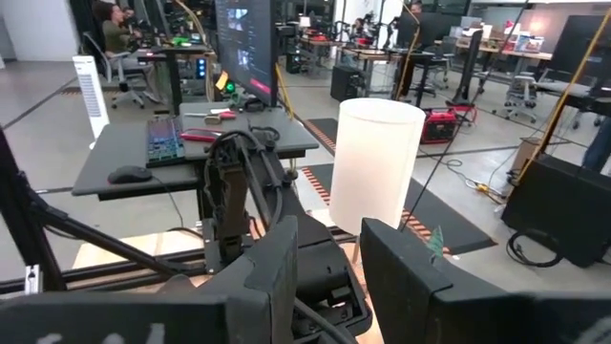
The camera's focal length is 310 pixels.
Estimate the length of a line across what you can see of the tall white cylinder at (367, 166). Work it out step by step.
True size ≈ 14.7 cm
Edge pixels: (335, 163), (411, 171)
Size in pixels = sqrt((411 - 335)^2 + (171 - 163)^2) = 76 px
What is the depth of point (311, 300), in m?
0.285
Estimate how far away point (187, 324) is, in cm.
3.6
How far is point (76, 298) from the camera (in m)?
0.035
